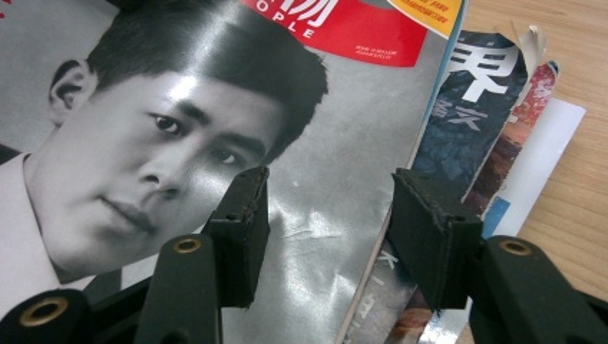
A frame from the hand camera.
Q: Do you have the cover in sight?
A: Yes.
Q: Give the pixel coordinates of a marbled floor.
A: I'd need a view that shows the marbled floor, and this one doesn't.
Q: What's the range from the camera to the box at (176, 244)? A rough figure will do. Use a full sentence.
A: I'd need a view that shows the box, and this one doesn't.
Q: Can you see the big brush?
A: No.
